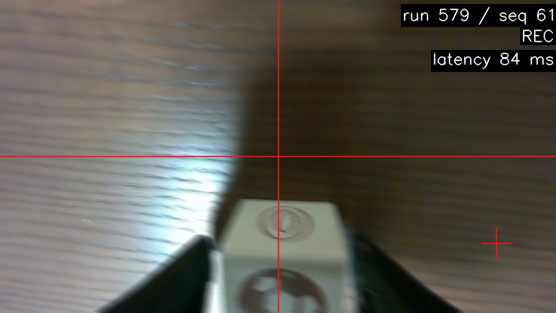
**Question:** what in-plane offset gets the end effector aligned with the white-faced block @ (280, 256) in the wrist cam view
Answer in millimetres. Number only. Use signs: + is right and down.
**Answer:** 1, -20

